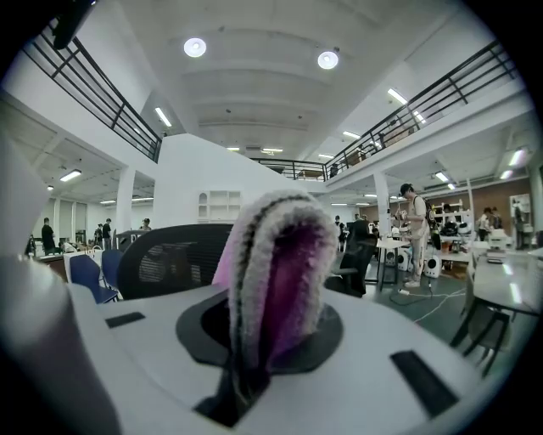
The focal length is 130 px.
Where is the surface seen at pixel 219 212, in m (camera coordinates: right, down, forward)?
(-1.005, -0.082, 2.699)

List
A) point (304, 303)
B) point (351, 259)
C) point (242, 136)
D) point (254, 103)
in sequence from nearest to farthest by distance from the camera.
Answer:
point (304, 303) < point (351, 259) < point (254, 103) < point (242, 136)

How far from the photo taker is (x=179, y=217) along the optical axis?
2.589 metres

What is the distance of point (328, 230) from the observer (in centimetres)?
8.5

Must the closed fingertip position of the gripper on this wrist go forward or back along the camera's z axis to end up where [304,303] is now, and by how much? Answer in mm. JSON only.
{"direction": "back", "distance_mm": 24}

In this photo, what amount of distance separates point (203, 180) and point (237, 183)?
807mm

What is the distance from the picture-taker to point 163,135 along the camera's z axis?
110.02 inches

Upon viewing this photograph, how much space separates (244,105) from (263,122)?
1.241 m

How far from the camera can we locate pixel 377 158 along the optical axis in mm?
2438

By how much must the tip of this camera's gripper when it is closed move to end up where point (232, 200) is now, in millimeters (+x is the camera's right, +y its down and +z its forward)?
(-712, -398, 2653)

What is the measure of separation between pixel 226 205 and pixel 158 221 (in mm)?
1739

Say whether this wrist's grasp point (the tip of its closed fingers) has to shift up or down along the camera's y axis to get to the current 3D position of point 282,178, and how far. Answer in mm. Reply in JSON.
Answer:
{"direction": "up", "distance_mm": 1010}

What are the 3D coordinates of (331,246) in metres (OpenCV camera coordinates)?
(0.047, 0.022, 0.085)

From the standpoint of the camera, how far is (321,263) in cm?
8.4

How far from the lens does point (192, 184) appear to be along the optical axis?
2.671 meters

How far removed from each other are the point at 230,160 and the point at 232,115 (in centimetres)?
362.6

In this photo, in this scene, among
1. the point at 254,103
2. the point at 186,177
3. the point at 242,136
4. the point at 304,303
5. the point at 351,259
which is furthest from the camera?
the point at 242,136

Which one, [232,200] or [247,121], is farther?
[247,121]

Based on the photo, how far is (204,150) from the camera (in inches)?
109.83

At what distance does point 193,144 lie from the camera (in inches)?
108.52

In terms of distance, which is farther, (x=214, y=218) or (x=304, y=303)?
(x=214, y=218)

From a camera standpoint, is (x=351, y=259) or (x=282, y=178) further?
(x=282, y=178)

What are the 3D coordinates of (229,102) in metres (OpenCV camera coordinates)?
(-1.433, -4.546, 4.010)

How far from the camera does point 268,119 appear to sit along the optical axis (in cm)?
504.3

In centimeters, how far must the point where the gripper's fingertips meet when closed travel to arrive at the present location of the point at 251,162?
320.8

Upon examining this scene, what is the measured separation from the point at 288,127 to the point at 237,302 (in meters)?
7.083

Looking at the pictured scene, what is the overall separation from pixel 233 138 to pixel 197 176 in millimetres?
4787
